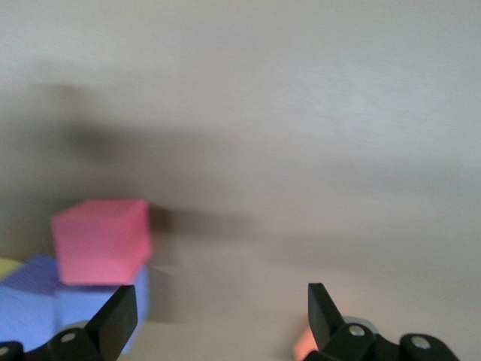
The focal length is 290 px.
If someone behind the camera can't find the red block at (102,242), should I say check to the left or right of the purple block at (27,289)?
Right.
Which way does the purple block at (27,289) slide in the picture if it's pulled away from the red block at (102,242), right or left?
Left.
